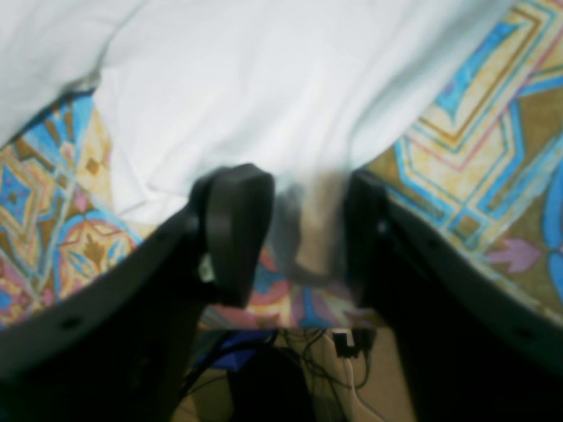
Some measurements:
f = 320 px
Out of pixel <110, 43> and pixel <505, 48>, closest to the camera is pixel <505, 48>.
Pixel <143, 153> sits 14.1 cm from the camera.
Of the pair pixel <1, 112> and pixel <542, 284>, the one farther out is pixel <1, 112>.
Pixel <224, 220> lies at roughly 8.1 cm from the camera.
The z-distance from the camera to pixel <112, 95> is 14.9 cm.
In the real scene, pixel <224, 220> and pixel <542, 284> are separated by 9.7 cm, point to point.
